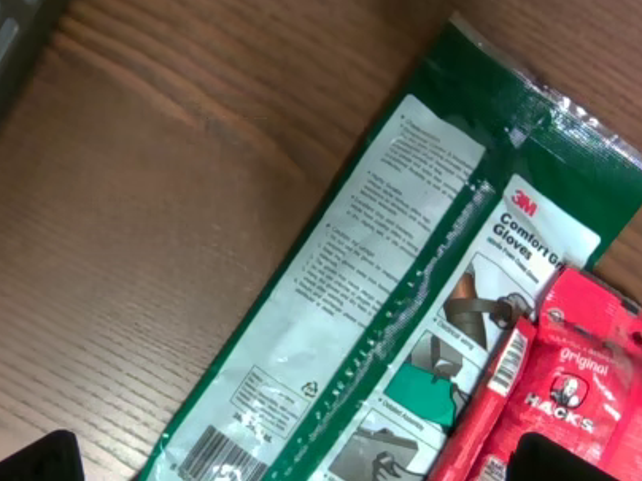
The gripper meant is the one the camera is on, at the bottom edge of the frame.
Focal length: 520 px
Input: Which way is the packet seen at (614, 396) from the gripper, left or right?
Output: right
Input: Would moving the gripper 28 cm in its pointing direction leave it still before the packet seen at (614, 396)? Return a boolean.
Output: false
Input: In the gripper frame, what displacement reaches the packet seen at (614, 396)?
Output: 15.8 cm right, then 8.9 cm down, then 12.9 cm forward
